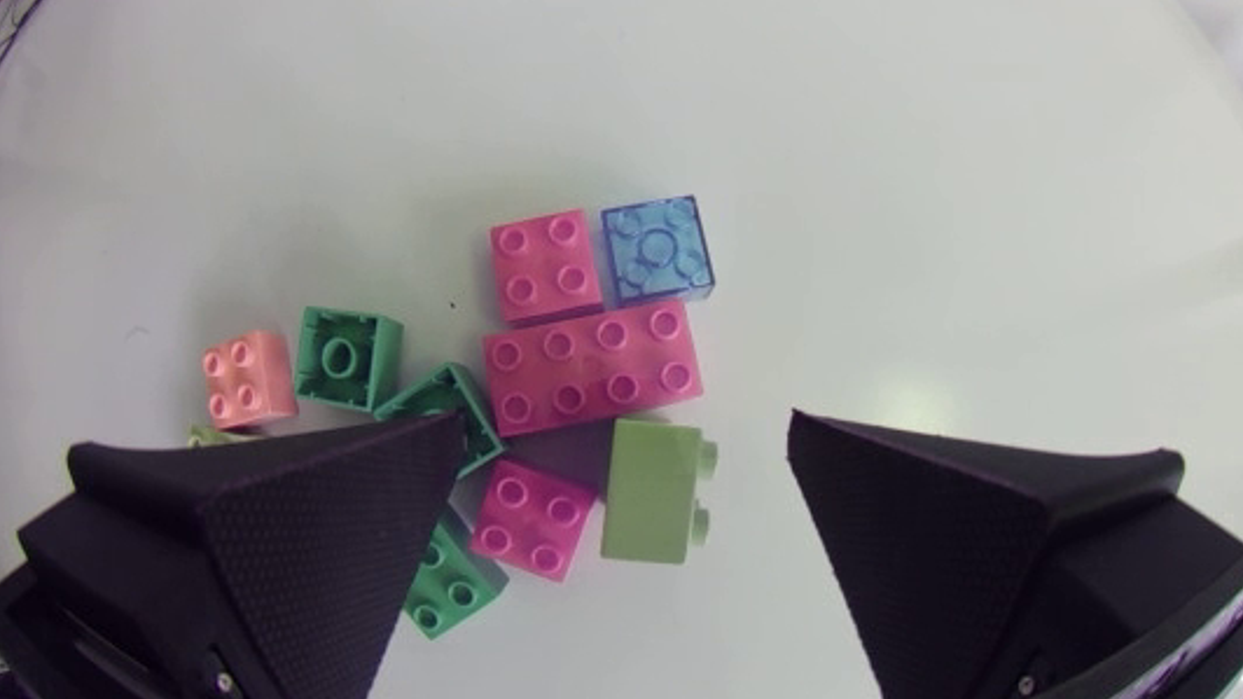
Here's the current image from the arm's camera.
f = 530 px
- Can the hand, opened 3 cm, get around the light green brick located at (x=657, y=522)?
- Yes
- What's the range from the camera to the light green brick located at (x=657, y=522), in cm?
- 10.5 cm
